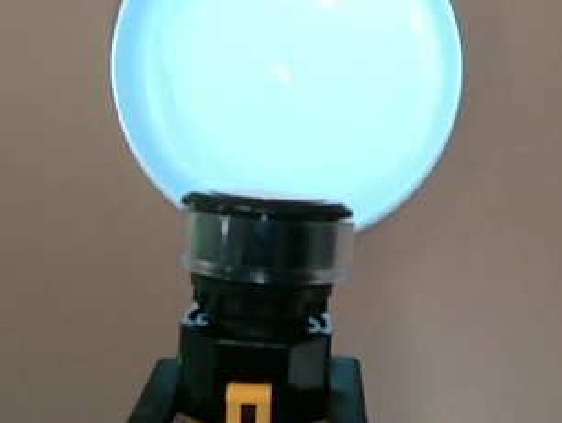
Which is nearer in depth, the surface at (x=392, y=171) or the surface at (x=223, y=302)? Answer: The surface at (x=223, y=302)
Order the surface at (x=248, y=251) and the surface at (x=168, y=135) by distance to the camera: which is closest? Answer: The surface at (x=248, y=251)
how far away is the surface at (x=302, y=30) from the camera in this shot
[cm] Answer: 38.0 centimeters
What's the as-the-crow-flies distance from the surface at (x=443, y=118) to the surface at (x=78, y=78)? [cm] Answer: 20.2 centimeters
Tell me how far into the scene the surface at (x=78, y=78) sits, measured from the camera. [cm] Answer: 39.3 centimeters
